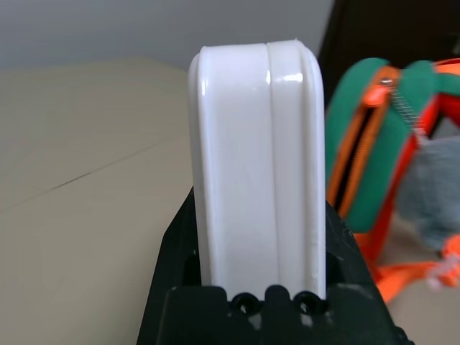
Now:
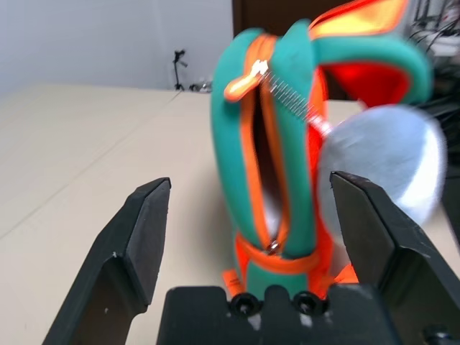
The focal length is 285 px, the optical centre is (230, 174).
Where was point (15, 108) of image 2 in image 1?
[129, 77]
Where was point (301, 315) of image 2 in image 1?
on the gripper
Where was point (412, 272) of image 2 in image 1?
on the gripper
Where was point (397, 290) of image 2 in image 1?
on the gripper
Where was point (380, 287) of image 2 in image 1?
on the gripper
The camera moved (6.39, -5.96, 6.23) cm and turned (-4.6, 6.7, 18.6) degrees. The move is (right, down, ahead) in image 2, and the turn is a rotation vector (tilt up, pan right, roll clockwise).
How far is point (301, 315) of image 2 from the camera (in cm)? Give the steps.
Match in image 1: it moves with the camera, so can't triangulate
Depth ≈ 6.0 cm
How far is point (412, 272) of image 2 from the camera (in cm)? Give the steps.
Match in image 1: it moves with the camera, so can't triangulate
Depth ≈ 7.4 cm
